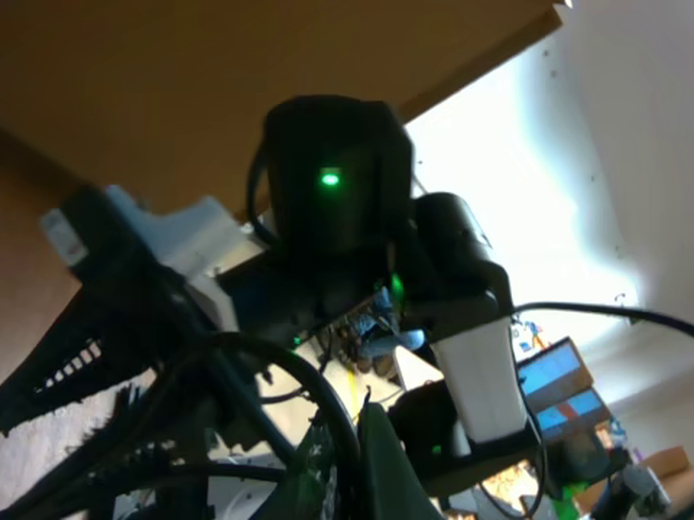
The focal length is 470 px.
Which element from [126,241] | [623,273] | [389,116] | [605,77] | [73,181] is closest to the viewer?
[126,241]

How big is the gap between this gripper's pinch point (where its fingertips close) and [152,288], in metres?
0.11

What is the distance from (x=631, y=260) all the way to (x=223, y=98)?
138.17 inches

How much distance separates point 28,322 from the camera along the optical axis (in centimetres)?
59.5

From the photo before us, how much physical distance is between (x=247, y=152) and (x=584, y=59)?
2.26m

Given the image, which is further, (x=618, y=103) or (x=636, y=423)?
(x=636, y=423)

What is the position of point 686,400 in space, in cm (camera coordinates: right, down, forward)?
(319.2, 132.7, 427.7)

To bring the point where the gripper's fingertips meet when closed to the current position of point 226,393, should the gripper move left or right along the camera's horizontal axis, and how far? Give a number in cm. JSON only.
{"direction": "left", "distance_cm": 5.3}

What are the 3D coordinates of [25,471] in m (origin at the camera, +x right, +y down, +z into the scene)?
(-0.342, 0.225, 0.504)

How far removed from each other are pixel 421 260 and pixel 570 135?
2.80 meters

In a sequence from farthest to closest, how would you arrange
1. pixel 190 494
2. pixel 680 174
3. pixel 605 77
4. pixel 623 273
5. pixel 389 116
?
pixel 623 273, pixel 680 174, pixel 605 77, pixel 190 494, pixel 389 116

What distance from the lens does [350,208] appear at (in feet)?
0.74

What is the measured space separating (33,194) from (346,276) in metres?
0.66

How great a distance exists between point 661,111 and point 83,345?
318.0cm

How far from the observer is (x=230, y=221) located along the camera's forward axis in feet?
0.58

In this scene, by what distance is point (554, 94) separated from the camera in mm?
2488

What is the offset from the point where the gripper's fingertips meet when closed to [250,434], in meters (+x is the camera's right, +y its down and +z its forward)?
(-0.048, 0.049, 0.129)

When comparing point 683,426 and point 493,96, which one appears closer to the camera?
point 493,96

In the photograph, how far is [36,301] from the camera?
62.0 centimetres

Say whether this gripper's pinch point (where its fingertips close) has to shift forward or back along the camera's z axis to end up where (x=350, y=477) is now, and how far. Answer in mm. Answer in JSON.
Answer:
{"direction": "back", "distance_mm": 25}

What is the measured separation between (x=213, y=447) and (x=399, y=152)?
15.7 cm

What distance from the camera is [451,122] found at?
2570 mm

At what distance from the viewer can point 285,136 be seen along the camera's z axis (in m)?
0.21

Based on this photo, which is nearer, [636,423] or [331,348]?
[331,348]

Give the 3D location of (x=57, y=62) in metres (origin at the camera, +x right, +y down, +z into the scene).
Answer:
(-0.409, -0.279, 0.670)

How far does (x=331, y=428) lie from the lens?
7.9cm

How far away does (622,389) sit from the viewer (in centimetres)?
437.9
